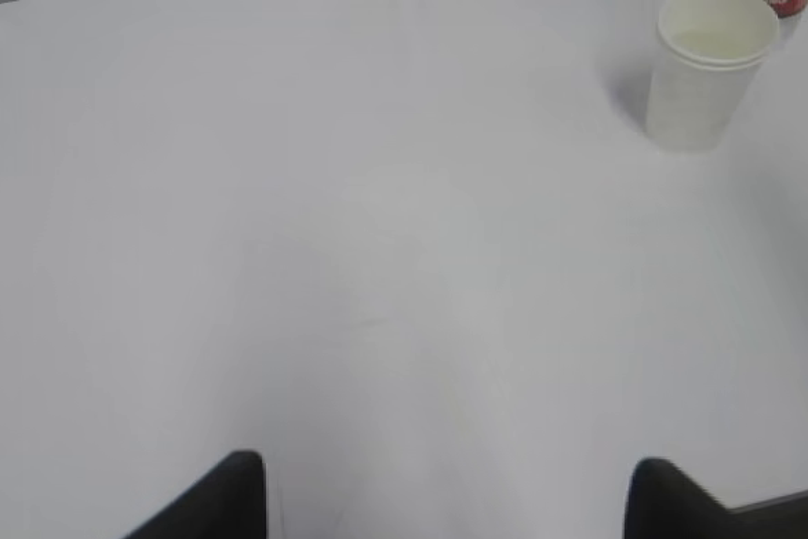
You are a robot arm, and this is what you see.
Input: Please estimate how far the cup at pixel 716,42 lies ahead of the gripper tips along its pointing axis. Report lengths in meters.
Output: Around 0.341 m forward.
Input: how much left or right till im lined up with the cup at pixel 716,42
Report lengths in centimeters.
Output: 16.0 cm right, approximately.
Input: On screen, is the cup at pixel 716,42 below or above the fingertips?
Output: The cup at pixel 716,42 appears above the fingertips in the photo.
